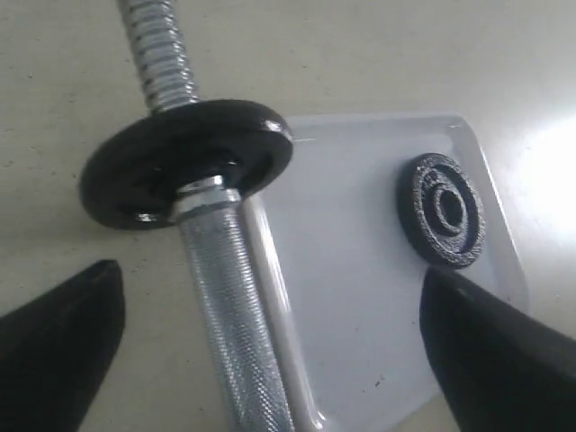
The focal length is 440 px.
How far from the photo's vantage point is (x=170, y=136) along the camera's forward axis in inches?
5.36

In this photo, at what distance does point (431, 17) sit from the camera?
429 mm

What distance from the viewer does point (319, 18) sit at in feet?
1.115

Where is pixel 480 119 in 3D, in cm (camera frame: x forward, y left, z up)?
(42.1, -18.3, 7.2)

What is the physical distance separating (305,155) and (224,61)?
0.255 feet

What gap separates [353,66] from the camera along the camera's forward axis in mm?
343

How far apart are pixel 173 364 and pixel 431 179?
227 mm

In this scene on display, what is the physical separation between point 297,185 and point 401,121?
0.401ft

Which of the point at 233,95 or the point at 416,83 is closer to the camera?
the point at 233,95

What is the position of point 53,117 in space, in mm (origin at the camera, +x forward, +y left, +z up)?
(215, 112, 38)

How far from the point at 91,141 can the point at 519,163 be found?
1.276 feet

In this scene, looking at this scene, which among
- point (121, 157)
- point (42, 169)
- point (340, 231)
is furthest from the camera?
point (340, 231)

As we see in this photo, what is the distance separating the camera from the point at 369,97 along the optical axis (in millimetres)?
340

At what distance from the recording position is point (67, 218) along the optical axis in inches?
8.06

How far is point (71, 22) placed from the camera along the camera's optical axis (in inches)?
9.28

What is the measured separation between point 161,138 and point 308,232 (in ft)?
0.501

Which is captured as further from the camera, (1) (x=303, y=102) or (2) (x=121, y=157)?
(1) (x=303, y=102)

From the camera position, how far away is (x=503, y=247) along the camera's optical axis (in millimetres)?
379

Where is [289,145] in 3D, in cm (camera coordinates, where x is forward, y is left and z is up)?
(17.3, -0.1, 2.0)

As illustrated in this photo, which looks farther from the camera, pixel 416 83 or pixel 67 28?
pixel 416 83

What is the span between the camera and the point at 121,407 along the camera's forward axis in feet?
0.634

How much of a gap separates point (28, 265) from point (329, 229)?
0.166m

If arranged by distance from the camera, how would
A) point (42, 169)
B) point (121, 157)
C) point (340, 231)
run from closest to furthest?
1. point (121, 157)
2. point (42, 169)
3. point (340, 231)
